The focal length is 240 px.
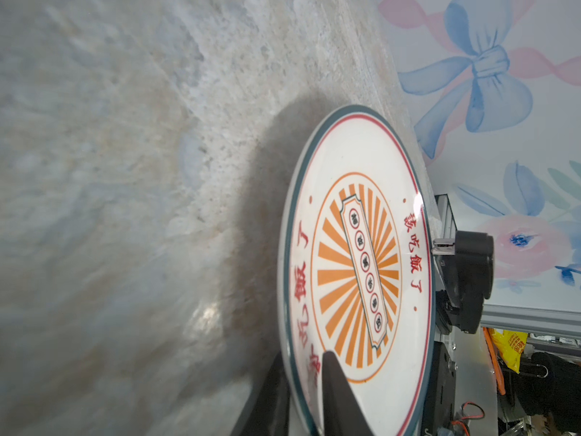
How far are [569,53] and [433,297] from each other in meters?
0.251

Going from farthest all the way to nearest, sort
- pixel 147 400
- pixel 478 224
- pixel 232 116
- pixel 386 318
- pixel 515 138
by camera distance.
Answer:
pixel 478 224 → pixel 515 138 → pixel 386 318 → pixel 232 116 → pixel 147 400

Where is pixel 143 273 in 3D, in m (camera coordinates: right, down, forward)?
(-0.039, 0.014, 0.068)

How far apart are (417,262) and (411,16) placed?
244 millimetres

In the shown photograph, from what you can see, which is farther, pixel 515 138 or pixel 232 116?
pixel 515 138

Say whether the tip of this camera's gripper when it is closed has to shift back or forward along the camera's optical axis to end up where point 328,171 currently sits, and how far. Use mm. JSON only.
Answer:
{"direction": "forward", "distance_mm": 28}

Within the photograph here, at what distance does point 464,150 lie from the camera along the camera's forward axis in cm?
31.0

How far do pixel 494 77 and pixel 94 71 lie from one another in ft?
1.134

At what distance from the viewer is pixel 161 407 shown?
2.62 inches

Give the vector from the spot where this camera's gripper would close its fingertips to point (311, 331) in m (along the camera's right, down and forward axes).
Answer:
(0.003, -0.009, 0.006)

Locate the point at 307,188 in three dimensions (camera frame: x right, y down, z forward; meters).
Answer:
(0.007, -0.011, 0.101)

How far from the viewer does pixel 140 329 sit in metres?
0.065

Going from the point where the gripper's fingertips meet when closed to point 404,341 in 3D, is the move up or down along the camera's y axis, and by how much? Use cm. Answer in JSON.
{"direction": "down", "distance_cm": 3.2}

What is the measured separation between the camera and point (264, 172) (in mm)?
101

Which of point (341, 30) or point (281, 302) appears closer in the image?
point (281, 302)

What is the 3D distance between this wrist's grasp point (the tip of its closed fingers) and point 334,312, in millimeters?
30

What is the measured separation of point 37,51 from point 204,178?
4.3cm

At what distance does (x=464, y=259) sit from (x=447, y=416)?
0.162m

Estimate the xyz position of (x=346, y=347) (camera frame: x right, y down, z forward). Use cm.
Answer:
(2.9, 6.1, 12.0)

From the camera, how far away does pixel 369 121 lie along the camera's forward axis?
0.458 feet

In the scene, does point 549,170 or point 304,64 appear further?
point 549,170

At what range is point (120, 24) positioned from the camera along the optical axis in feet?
0.232

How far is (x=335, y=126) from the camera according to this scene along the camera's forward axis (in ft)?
0.374

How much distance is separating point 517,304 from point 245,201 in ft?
1.919

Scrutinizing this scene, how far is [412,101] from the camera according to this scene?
1.002 feet

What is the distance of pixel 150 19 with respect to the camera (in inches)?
3.01

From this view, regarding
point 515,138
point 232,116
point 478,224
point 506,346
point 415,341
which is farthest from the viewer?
point 506,346
